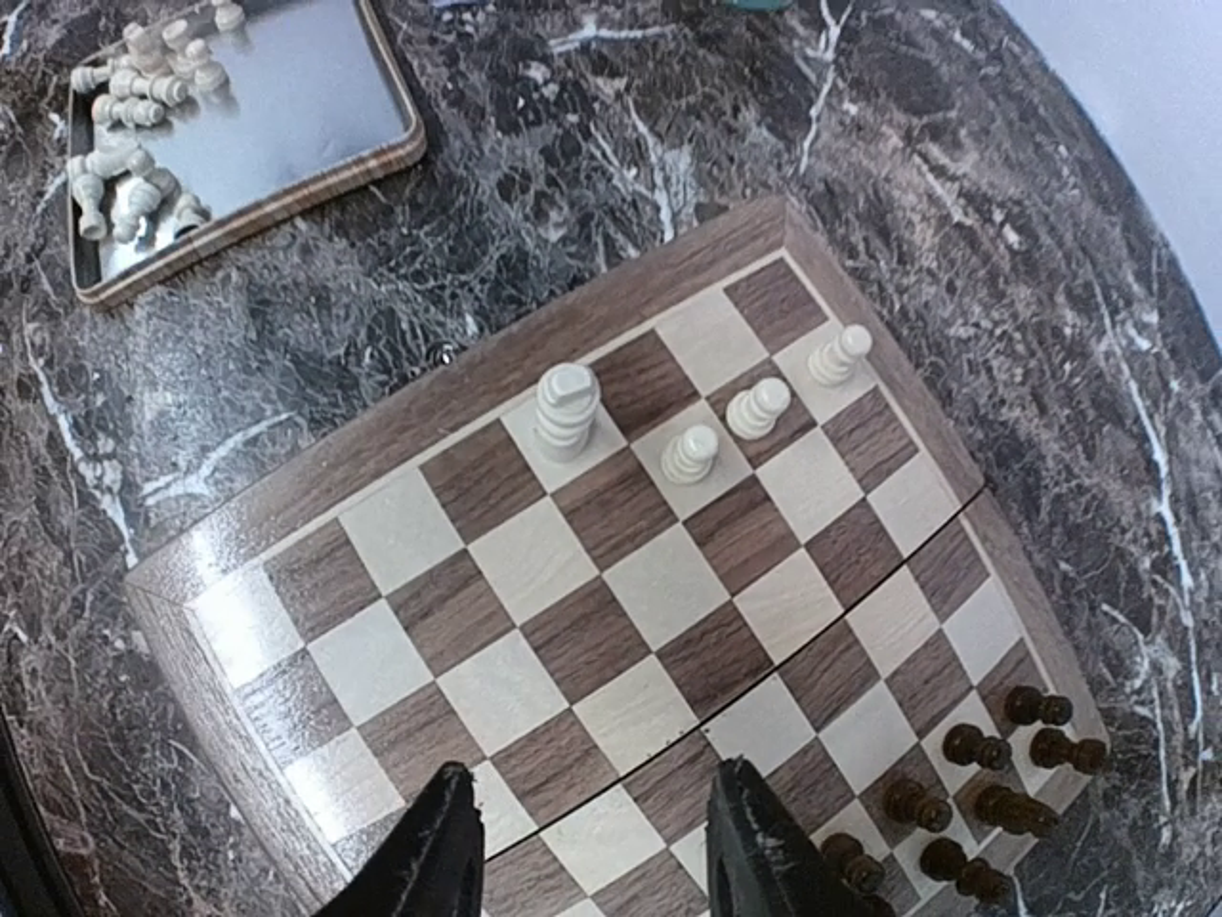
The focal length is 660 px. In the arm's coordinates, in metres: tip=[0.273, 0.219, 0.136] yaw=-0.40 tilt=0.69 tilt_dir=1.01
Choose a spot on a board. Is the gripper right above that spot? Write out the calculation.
Board: pixel (587, 629)
Going straight down, the gripper lands at: (555, 705)
Gap right in the picture: about 0.010 m
Gap up in the picture: about 0.024 m
Picture right, in the arm's axes = (cos(yaw), sin(yaw)) = (cos(-0.40), sin(-0.40)) = (0.921, -0.389)
Picture up, in the arm's axes = (-sin(yaw), cos(yaw)) = (0.389, 0.921)
Move = gap right * picture right + gap up * picture up = 0.010 * (0.921, -0.389) + 0.024 * (0.389, 0.921) = (0.019, 0.018) m
Target = tip + move = (0.273, 0.219) + (0.019, 0.018) = (0.292, 0.237) m
Distance to move = sqrt(0.019^2 + 0.018^2) = 0.026 m
Lined up (within 0.02 m)? 0.026 >= 0.02, so no
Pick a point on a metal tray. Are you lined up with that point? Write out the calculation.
Metal tray: pixel (316, 119)
Going straight down, the gripper lands at: (555, 705)
Gap right in the picture: about -0.113 m
Gap up in the picture: about 0.239 m
Picture right, in the arm's axes = (cos(yaw), sin(yaw)) = (cos(-0.40), sin(-0.40)) = (0.921, -0.389)
Picture up, in the arm's axes = (-sin(yaw), cos(yaw)) = (0.389, 0.921)
Move = gap right * picture right + gap up * picture up = -0.113 * (0.921, -0.389) + 0.239 * (0.389, 0.921) = (-0.011, 0.264) m
Target = tip + move = (0.273, 0.219) + (-0.011, 0.264) = (0.262, 0.483) m
Distance to move = sqrt((-0.011)^2 + 0.264^2) = 0.264 m
Lined up (within 0.02 m)? 0.264 >= 0.02, so no
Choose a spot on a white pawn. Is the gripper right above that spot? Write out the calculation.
White pawn: pixel (833, 362)
Going straight down, the gripper lands at: (555, 705)
Gap right in the picture: about 0.093 m
Gap up in the picture: about 0.111 m
Picture right, in the arm's axes = (cos(yaw), sin(yaw)) = (cos(-0.40), sin(-0.40)) = (0.921, -0.389)
Picture up, in the arm's axes = (-sin(yaw), cos(yaw)) = (0.389, 0.921)
Move = gap right * picture right + gap up * picture up = 0.093 * (0.921, -0.389) + 0.111 * (0.389, 0.921) = (0.129, 0.066) m
Target = tip + move = (0.273, 0.219) + (0.129, 0.066) = (0.402, 0.285) m
Distance to move = sqrt(0.129^2 + 0.066^2) = 0.145 m
Lined up (within 0.02 m)? 0.145 >= 0.02, so no
